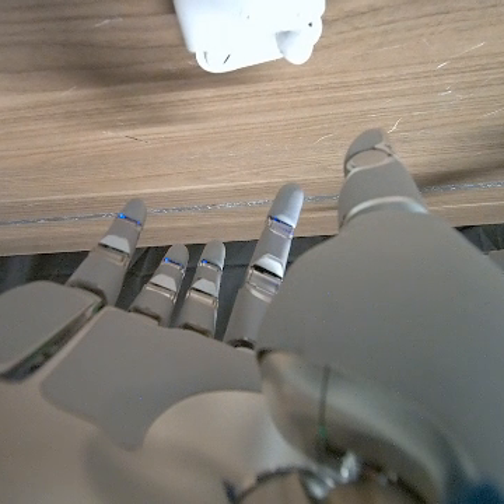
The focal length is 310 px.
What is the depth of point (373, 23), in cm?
16.2
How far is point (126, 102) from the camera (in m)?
0.214
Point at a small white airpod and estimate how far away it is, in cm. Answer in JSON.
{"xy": [242, 34], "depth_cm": 14.0}
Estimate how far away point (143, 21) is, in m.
0.155
